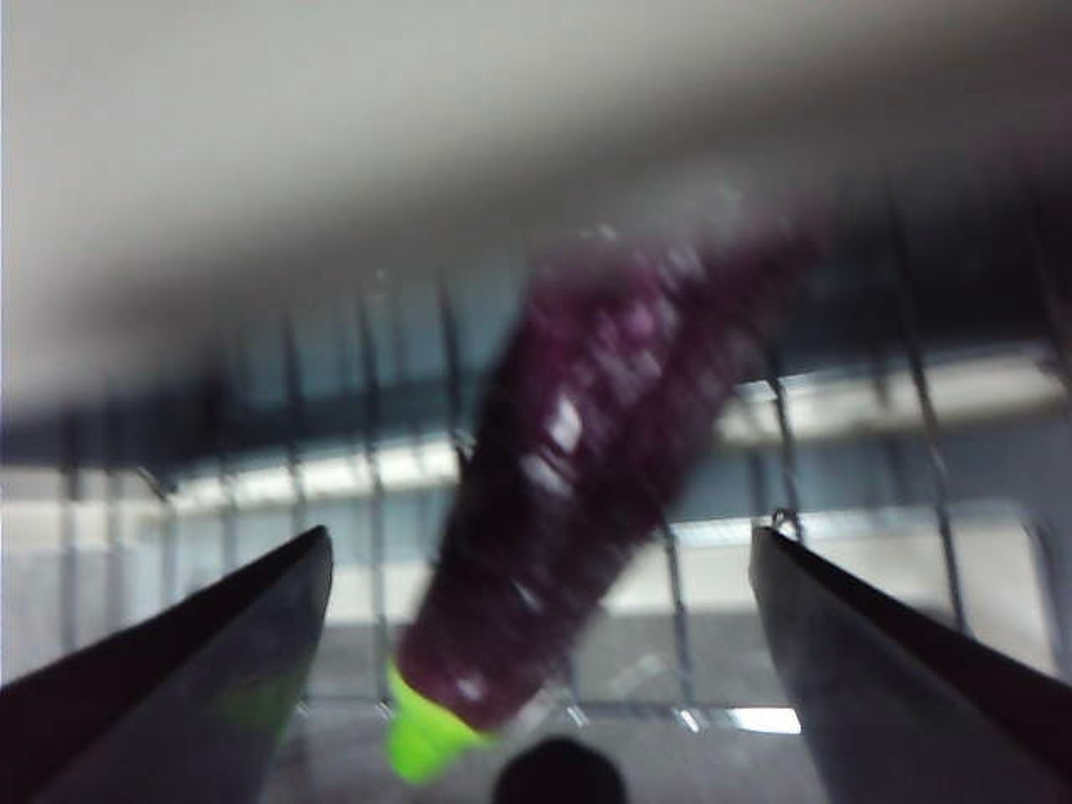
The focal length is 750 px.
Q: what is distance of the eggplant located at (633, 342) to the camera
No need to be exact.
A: about 11 centimetres
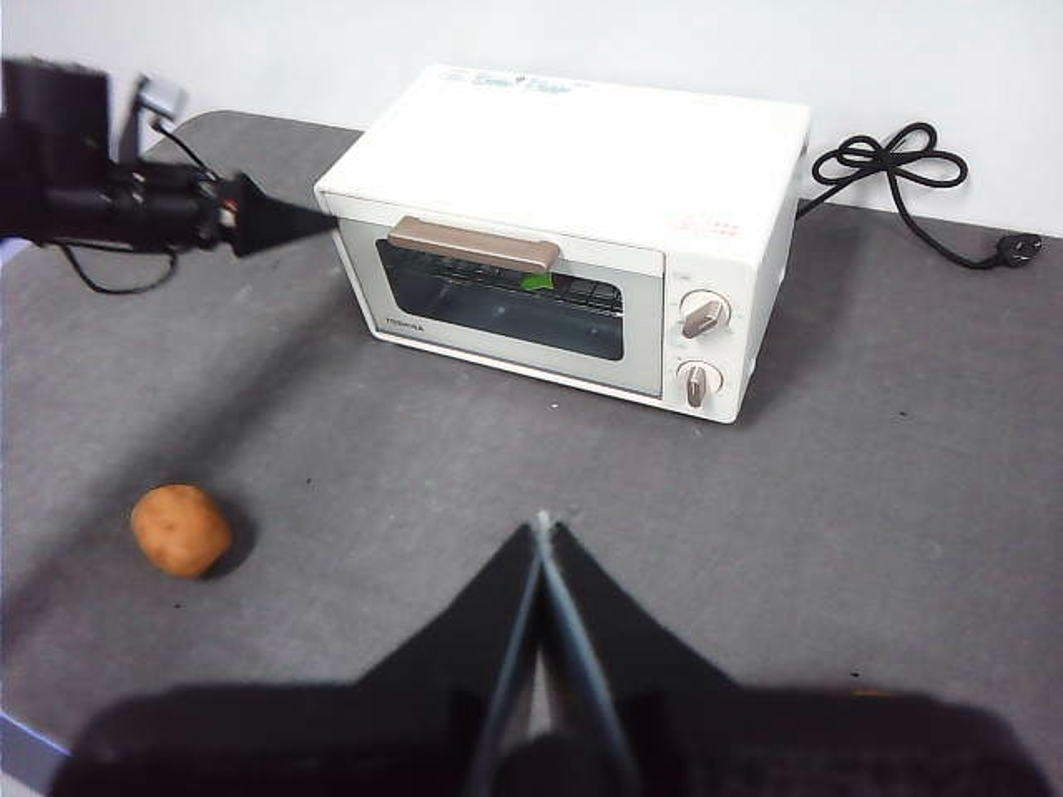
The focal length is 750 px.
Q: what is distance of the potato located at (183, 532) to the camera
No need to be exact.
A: about 58 centimetres
